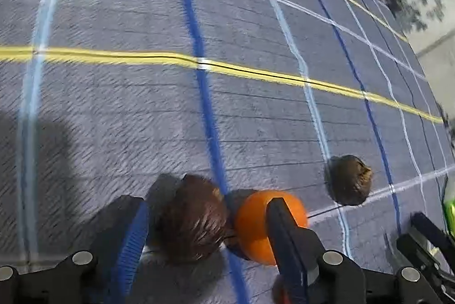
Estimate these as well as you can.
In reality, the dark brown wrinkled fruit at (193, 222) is 2.8 centimeters wide.
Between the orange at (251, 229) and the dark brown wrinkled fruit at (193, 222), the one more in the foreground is the dark brown wrinkled fruit.
